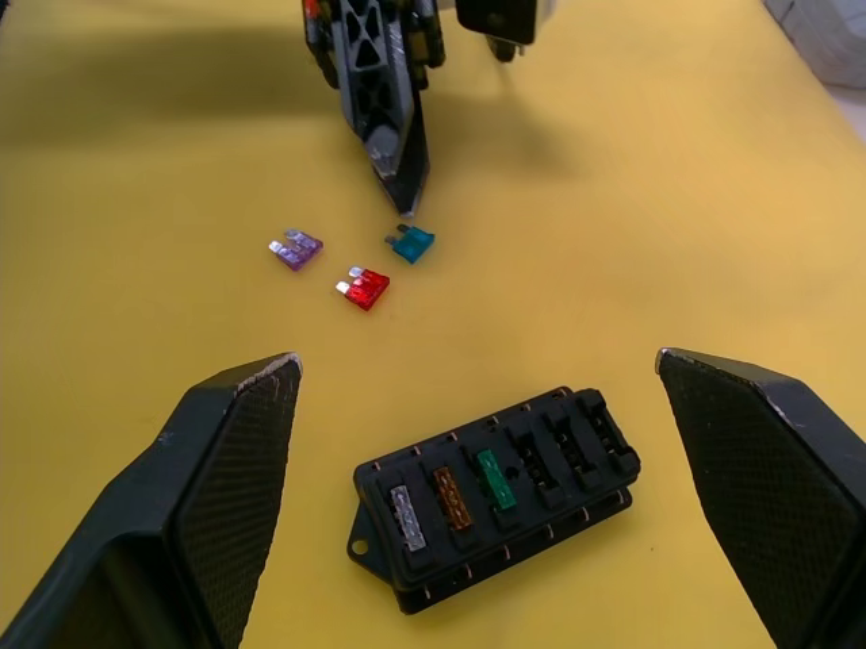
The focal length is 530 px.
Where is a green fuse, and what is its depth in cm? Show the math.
Pixel: (495, 480)
Endpoints: (483, 450), (508, 507)
Apparent size = √((508 - 483)² + (507 - 450)²) = 62 px
Actual size ≈ 2.0 cm
Distance from the camera = focal length · actual size / apparent size = 530 · 2.0 / 62 = 17.1 cm
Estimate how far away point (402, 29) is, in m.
0.23
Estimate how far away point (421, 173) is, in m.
0.25
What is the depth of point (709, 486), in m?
0.09
